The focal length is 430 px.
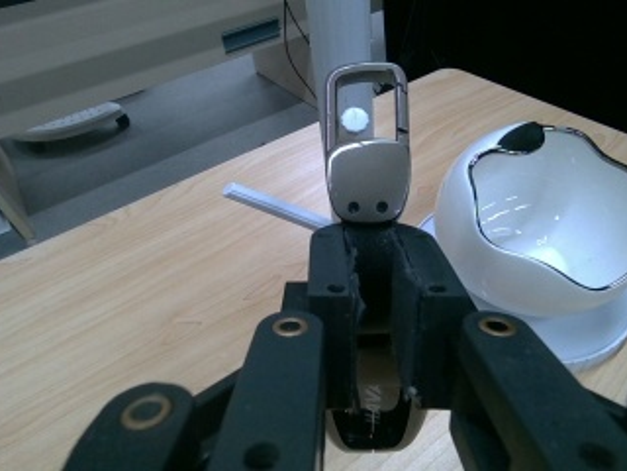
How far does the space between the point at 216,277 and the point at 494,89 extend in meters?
0.441

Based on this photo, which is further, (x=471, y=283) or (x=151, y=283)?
(x=151, y=283)

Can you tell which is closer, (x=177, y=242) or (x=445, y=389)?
(x=445, y=389)

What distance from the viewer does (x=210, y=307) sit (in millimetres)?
345

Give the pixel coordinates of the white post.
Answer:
(341, 40)

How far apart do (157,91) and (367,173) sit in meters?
2.225

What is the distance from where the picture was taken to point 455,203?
266 mm

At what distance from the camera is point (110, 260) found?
1.299ft

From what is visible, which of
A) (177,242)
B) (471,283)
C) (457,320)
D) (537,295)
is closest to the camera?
(457,320)

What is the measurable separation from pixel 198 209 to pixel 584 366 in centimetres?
35.7

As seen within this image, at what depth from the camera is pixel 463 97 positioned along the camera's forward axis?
55.2cm

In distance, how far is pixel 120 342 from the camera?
33.0 cm

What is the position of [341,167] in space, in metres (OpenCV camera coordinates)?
(0.007, -0.017, 0.104)

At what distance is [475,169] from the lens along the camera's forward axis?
276mm

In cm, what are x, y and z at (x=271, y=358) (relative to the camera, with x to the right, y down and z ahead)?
(-0.6, 1.9, 6.5)

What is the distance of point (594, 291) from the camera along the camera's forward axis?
0.235m

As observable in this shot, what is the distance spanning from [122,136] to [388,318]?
75.90 inches

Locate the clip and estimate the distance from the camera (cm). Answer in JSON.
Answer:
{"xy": [367, 175], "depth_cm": 10.5}

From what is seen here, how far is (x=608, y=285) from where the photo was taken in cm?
23.9
